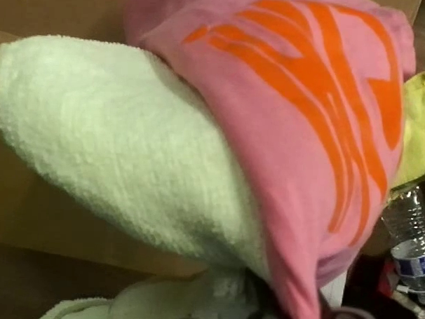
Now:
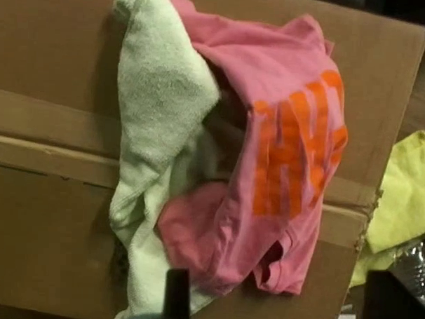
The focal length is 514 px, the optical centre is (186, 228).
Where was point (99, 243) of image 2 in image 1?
hidden
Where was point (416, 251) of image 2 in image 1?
[412, 194]
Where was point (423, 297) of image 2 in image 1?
[416, 240]
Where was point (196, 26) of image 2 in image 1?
out of view
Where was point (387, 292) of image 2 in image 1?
on the gripper
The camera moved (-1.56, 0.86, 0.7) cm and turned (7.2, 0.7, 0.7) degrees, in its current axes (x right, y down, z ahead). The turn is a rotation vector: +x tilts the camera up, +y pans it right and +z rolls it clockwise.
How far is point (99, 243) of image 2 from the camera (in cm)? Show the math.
In image 1: hidden, so can't triangulate
Depth ≈ 52.7 cm
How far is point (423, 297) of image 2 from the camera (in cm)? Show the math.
In image 1: (416, 240)
Lens distortion: small
With the camera's turn undone = (416, 240) rotated by (-7.2, -0.7, -0.7) degrees = (411, 302)
Shift in x = 411 - 423 = -12 px
Pixels from centre = 411 - 186 = 225 px
Depth = (focal length * move right - pixels from centre * move ahead) / shift = (514 * (-1.56) - 225 * 0.7) / (-12) = (-801.84 - 157.5) / (-12) = -959.34 / (-12) = 79.9 cm
